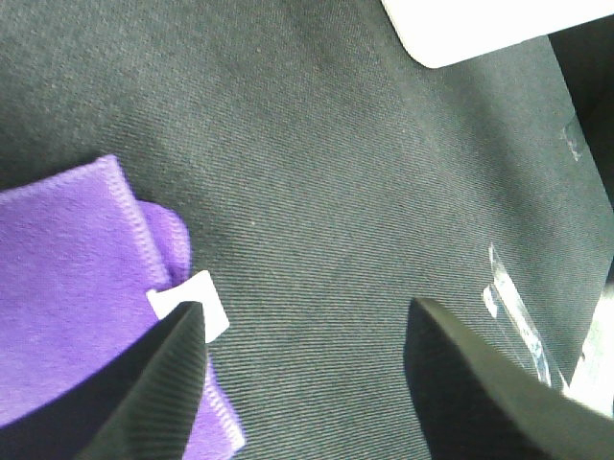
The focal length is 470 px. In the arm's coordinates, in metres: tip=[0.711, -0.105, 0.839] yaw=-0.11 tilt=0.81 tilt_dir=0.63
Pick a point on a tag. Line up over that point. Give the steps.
Tag: at (213, 313)
Where the gripper would land: (148, 310)
Gap right in the image ≈ 0.027 m
Gap up in the image ≈ -0.002 m
Image right, in the arm's axes = (cos(yaw), sin(yaw)) = (cos(-0.11), sin(-0.11)) = (0.994, -0.110)
Image up, in the arm's axes = (-sin(yaw), cos(yaw)) = (0.110, 0.994)
Move = gap right × image right + gap up × image up = 0.027 × (0.994, -0.110) + (-0.002) × (0.110, 0.994) = (0.027, -0.005) m
Goal = tip + move = (0.711, -0.105) + (0.027, -0.005) = (0.738, -0.110) m
Length of the move = √(0.027² + (-0.005)²) = 0.027 m
Already lined up (within 0.02 m)? 0.027 ≥ 0.02, so no
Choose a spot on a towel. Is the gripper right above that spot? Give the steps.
Towel: at (67, 288)
Where the gripper would land: (148, 310)
Gap right in the image ≈ -0.034 m
Gap up in the image ≈ 0.009 m
Image right, in the arm's axes = (cos(yaw), sin(yaw)) = (cos(-0.11), sin(-0.11)) = (0.994, -0.110)
Image up, in the arm's axes = (-sin(yaw), cos(yaw)) = (0.110, 0.994)
Move = gap right × image right + gap up × image up = -0.034 × (0.994, -0.110) + 0.009 × (0.110, 0.994) = (-0.033, 0.013) m
Goal = tip + move = (0.711, -0.105) + (-0.033, 0.013) = (0.678, -0.092) m
Length of the move = √((-0.033)² + 0.013²) = 0.035 m
Lined up (within 0.02 m)? 0.035 ≥ 0.02, so no
